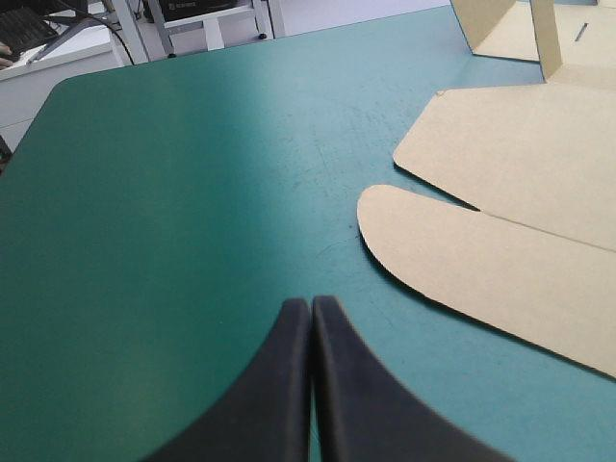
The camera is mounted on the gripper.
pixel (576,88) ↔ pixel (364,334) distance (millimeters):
366
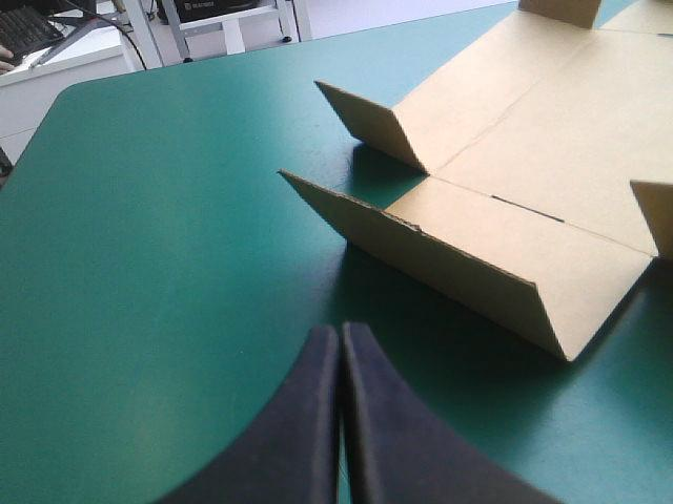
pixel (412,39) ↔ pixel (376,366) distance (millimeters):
631
